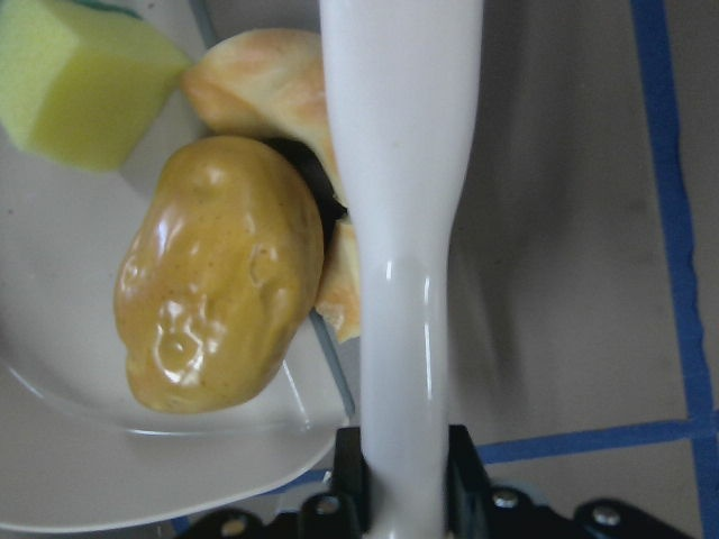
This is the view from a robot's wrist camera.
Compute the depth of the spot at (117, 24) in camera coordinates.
0.176 metres
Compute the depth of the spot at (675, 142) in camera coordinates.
0.175 metres
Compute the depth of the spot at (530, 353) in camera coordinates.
0.205 metres
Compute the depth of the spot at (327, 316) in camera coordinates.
0.199 metres
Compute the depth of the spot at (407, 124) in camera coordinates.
0.122 metres
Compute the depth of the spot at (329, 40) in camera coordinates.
0.125 metres
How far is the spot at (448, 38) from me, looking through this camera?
0.120 metres
